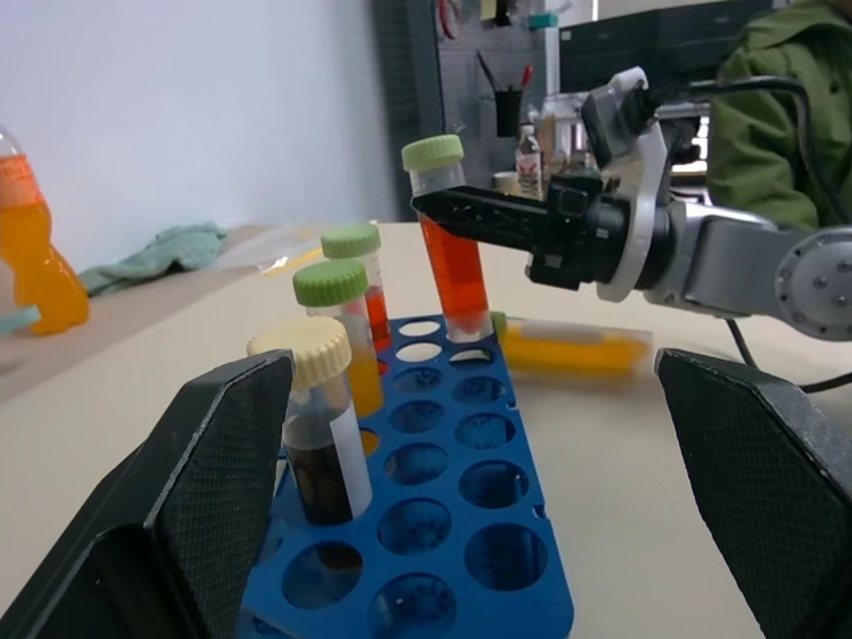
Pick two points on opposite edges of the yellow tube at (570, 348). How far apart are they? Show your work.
True size ≈ 3.5 cm
Endpoints: (567, 376), (573, 324)
Size in the image = √((573 - 567)² + (376 - 324)²) = 52 px
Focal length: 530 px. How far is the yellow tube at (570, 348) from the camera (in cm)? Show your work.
Distance from the camera = focal length · true size / size in the image = 530 · 3.5 / 52 = 35.7 cm
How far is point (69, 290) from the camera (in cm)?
56.0
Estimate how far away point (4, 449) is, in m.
0.352
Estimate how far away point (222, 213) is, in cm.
85.6
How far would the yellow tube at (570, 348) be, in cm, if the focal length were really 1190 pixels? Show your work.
Distance from the camera = focal length · true size / size in the image = 1190 · 3.5 / 52 = 80.1 cm
